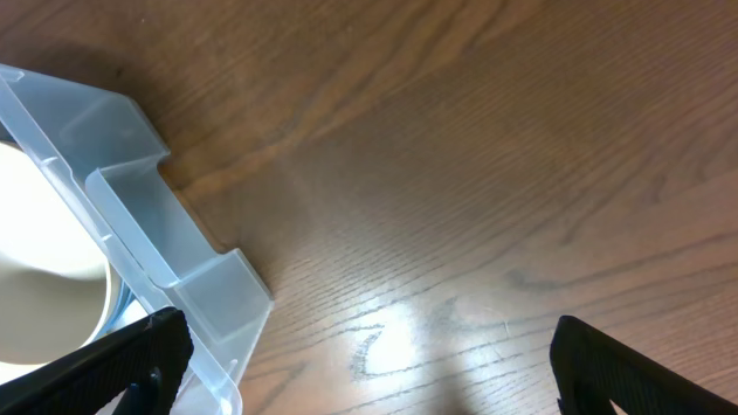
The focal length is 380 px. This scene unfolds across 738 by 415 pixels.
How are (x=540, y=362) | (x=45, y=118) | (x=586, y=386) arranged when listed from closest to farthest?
(x=586, y=386)
(x=45, y=118)
(x=540, y=362)

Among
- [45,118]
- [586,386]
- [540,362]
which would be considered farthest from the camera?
[540,362]

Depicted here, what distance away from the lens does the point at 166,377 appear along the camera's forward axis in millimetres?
89

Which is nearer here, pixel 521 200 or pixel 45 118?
pixel 45 118

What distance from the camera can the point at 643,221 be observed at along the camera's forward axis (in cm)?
31.0

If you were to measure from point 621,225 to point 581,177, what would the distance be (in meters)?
0.053

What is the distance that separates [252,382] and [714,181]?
1.449 ft

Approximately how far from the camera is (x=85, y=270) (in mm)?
332

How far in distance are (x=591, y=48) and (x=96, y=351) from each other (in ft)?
1.117

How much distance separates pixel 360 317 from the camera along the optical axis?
1.150 feet

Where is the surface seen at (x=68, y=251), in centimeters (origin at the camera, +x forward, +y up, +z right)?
(32.8, -3.9, -26.5)

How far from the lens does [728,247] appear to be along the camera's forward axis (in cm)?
30.9

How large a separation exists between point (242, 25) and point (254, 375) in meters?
0.323

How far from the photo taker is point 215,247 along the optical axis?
1.137ft

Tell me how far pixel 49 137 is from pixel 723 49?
45.7cm

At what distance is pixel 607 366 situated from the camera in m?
0.072

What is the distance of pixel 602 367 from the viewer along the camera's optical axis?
7.3 cm

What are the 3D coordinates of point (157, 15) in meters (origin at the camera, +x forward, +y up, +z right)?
(0.306, 0.157, -0.174)

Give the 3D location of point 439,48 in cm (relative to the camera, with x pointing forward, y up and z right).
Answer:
(29.4, 12.4, 5.5)

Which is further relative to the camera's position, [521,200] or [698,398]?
[521,200]

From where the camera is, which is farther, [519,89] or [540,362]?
[540,362]

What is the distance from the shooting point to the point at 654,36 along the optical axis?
28.0cm

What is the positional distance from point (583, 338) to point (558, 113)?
0.856 feet
